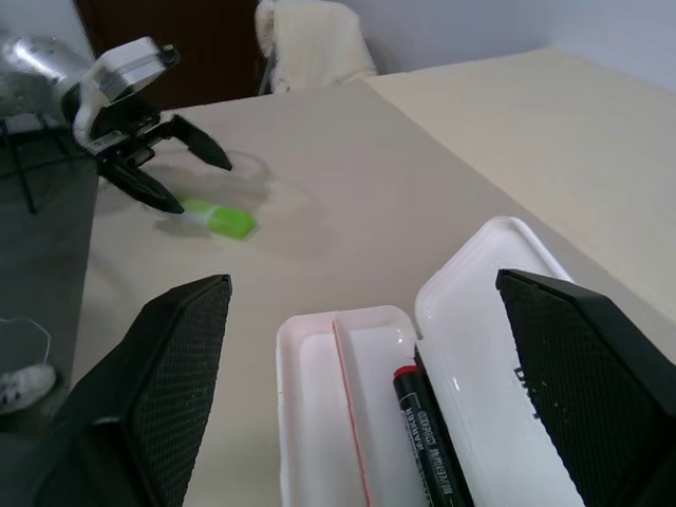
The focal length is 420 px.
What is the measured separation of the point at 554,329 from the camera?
7.8cm

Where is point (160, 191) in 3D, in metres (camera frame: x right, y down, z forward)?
(-0.143, -0.050, 0.344)

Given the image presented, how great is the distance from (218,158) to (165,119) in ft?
0.18

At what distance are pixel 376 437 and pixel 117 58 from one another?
11.40 inches

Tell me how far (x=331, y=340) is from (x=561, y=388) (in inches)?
8.18

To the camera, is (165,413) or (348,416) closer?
(165,413)

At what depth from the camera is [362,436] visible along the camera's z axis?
0.23 meters

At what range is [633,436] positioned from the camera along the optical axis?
5.8 cm

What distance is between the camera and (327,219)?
0.38m

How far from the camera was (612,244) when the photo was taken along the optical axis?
0.34 meters

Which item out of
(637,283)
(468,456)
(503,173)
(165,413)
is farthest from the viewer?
(503,173)

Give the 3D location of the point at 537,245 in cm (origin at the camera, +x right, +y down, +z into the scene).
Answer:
(9.4, -0.3, 19.0)

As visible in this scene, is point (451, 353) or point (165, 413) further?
point (451, 353)

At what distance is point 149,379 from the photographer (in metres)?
0.06

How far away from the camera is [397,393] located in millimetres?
231

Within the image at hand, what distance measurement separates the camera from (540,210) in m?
0.38

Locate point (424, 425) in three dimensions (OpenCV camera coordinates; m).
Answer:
(0.047, 0.089, 0.212)

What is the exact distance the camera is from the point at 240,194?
40.4cm

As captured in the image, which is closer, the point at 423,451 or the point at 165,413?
the point at 165,413

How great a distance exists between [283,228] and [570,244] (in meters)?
0.24

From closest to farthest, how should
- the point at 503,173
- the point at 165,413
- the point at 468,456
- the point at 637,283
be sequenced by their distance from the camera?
the point at 165,413, the point at 468,456, the point at 637,283, the point at 503,173

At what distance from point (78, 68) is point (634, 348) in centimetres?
40.8
